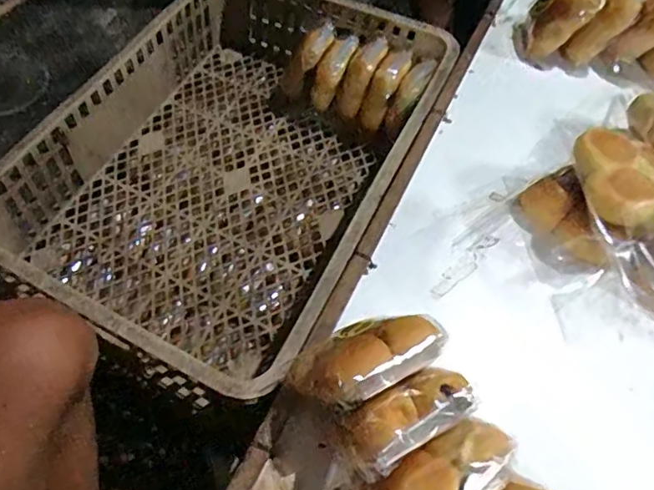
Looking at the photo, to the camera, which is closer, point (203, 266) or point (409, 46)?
point (203, 266)

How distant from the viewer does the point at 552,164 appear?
0.654 metres

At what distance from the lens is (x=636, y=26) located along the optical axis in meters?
0.708

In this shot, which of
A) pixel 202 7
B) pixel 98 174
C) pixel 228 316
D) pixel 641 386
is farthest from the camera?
pixel 202 7

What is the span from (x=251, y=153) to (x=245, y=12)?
291 millimetres

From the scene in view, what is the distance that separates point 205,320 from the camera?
646 mm

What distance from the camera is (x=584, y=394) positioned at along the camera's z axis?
1.687 feet

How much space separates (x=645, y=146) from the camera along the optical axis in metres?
0.584

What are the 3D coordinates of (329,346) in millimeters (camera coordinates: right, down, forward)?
(0, 81, 426)

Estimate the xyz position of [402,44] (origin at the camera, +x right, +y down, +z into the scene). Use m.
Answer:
(0.106, -0.294, 0.778)

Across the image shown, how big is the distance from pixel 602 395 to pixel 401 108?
432 millimetres

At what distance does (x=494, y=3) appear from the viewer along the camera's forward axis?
0.815 metres

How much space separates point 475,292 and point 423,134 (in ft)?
0.694

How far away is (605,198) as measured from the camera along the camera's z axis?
1.777 feet

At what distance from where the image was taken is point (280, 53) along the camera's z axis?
2.933 feet

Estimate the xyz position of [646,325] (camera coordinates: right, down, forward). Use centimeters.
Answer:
(29.6, 7.6, 55.2)

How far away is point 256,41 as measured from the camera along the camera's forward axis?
2.896 feet

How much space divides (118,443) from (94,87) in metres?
0.471

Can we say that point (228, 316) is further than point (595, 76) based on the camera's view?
No

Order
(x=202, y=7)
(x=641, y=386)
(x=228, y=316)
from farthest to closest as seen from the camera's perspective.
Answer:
(x=202, y=7) > (x=228, y=316) > (x=641, y=386)

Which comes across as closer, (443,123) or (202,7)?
(443,123)

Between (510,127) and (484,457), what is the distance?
17.14 inches

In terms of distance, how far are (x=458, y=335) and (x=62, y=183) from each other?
550 millimetres
